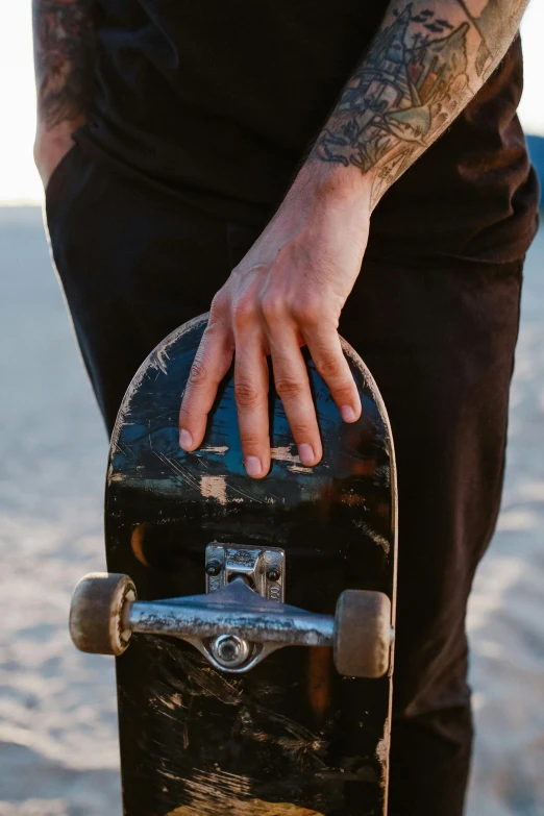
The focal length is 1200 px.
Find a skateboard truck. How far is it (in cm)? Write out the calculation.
Pixel: (236, 615)
Endpoints: (73, 606), (392, 631)
Apparent size = sqrt((392 - 73)^2 + (631 - 606)^2) = 320 px
Actual size: about 20.3 cm
Depth = focal length * actual size / apparent size = 1200 * 20.3 / 320 = 76.1 cm
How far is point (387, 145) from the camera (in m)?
0.785
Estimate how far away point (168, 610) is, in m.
0.766
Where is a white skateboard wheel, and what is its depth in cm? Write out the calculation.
Pixel: (363, 634)
Endpoints: (362, 676), (363, 590)
Apparent size = sqrt((363 - 362)^2 + (676 - 590)^2) = 86 px
Actual size: about 5.3 cm
Depth = focal length * actual size / apparent size = 1200 * 5.3 / 86 = 74.0 cm
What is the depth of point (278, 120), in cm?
85.3
